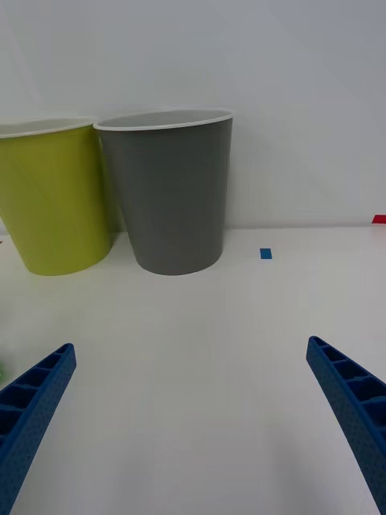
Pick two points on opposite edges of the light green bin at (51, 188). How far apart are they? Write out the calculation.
True size ≈ 29.8 cm
Edge pixels: (41, 121), (61, 273)
Size in pixels = √((61 − 41)² + (273 − 121)²) = 153 px
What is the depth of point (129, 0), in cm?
48.0
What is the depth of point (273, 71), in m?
0.488
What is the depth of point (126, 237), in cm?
67.1
